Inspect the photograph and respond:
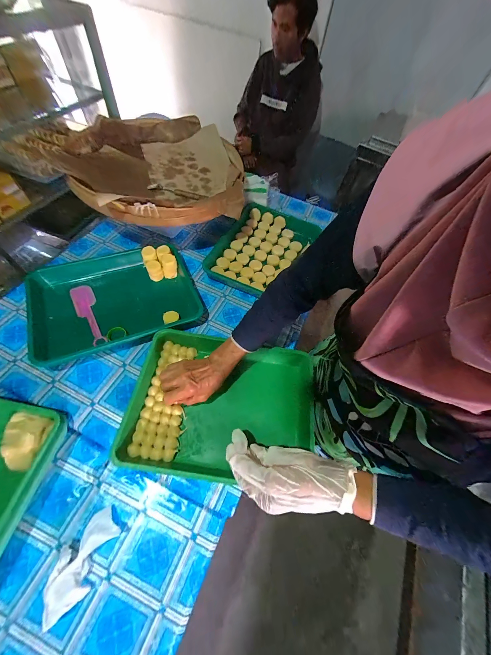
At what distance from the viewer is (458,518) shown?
259 millimetres

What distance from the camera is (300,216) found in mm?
861

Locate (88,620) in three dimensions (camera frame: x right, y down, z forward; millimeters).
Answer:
(-239, 446, 360)

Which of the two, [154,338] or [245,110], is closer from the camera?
[154,338]

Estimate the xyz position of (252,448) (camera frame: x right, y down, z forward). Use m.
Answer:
(0.012, 0.215, 0.419)

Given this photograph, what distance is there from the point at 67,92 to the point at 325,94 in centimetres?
137.2

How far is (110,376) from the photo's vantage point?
515mm

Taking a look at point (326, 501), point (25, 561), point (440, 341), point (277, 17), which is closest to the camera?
point (440, 341)

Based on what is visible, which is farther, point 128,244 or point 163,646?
point 128,244

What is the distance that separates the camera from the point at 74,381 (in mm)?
500

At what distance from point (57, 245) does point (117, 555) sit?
5.054 ft

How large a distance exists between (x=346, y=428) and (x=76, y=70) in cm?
198.0

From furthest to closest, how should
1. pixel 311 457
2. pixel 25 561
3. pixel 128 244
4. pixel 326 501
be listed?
pixel 128 244 → pixel 25 561 → pixel 311 457 → pixel 326 501

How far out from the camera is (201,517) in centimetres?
43.7

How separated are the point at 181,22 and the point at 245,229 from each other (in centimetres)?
194.4

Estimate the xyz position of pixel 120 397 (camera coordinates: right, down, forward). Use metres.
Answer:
(-0.261, 0.146, 0.494)

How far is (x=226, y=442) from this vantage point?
1.568 ft

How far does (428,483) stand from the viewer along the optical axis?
0.975ft

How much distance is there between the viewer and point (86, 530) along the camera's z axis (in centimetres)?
40.2

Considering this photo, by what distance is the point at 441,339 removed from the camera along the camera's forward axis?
0.171 meters

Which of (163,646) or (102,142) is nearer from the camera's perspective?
(163,646)

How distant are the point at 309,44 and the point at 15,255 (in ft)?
5.849

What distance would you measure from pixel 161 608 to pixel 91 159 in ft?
3.268
